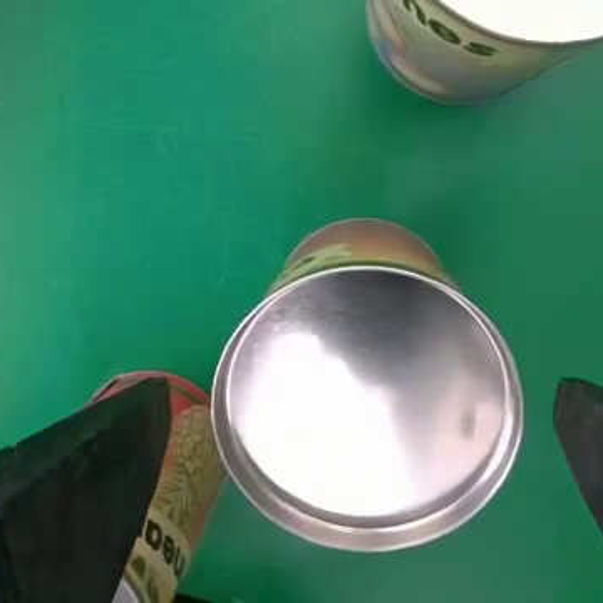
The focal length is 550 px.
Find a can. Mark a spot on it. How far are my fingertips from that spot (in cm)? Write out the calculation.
Where the fingertips would meet: at (366, 402), depth ≈ 11.0 cm
Can: at (369, 407), depth ≈ 11.8 cm
Ahead = object depth − fingertip depth = 11.8 − 11.0 = 0.8 cm
Right of the fingertips ≈ 0.1 cm
Down from the fingertips ≈ 0.3 cm
Total distance = √(ahead² + right² + down²) = √(0.8² + 0.1² + 0.3²) = 0.9 cm
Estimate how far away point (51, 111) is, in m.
0.207
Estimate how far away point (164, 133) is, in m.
0.207
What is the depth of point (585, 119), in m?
0.195
